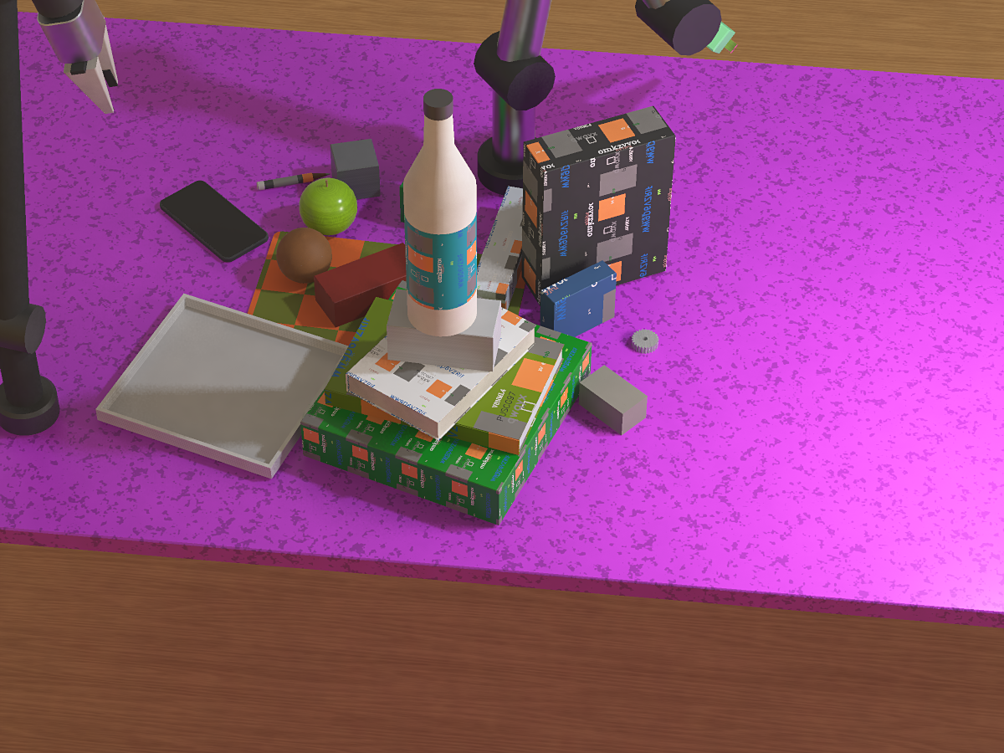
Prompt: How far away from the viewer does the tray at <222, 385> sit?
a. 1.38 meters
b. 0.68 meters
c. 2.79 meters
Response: c

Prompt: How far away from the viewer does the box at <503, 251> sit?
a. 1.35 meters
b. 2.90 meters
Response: b

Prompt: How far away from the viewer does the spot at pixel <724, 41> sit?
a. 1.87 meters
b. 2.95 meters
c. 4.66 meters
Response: b

